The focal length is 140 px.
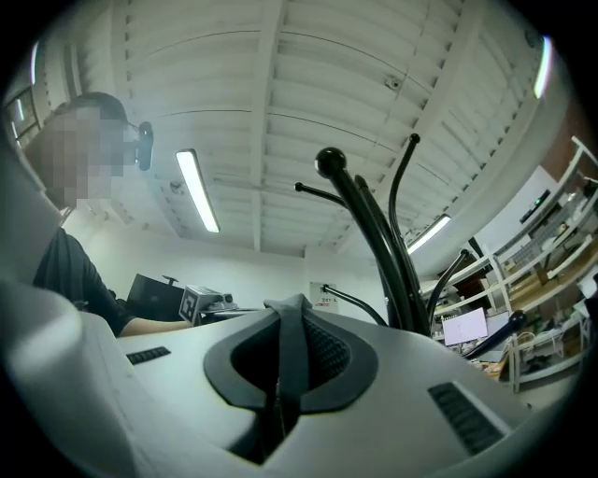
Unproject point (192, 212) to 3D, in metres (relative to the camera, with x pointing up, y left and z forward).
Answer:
(0.418, 1.757, 2.025)

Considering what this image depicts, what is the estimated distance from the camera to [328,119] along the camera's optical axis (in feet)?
3.387

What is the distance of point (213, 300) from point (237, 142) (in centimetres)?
154.6

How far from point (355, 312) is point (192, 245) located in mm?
3132

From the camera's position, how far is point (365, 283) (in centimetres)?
242.2

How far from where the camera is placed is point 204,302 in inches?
8.74

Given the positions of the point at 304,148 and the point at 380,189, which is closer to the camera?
the point at 304,148

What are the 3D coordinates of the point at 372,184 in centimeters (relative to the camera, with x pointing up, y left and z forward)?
(64.4, -89.9, 153.8)

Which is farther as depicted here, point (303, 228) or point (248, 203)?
point (303, 228)

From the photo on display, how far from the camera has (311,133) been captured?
1.153 meters

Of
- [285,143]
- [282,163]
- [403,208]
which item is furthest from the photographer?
[403,208]

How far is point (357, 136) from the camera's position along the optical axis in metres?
1.127

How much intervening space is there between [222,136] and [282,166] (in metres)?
0.713

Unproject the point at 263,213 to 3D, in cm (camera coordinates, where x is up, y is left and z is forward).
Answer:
(35.4, 50.2, 202.5)

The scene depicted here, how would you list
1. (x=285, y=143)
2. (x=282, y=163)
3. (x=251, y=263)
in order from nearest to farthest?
(x=285, y=143), (x=282, y=163), (x=251, y=263)

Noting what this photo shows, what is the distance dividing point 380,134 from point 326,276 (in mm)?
2078

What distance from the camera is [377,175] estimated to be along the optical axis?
4.697 feet

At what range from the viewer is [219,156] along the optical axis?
1.337 m

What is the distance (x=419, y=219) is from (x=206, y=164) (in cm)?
320.8

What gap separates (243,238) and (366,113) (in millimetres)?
2540

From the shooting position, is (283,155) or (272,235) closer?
(283,155)

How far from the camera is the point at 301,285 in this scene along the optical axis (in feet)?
7.709

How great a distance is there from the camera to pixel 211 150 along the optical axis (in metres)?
1.277
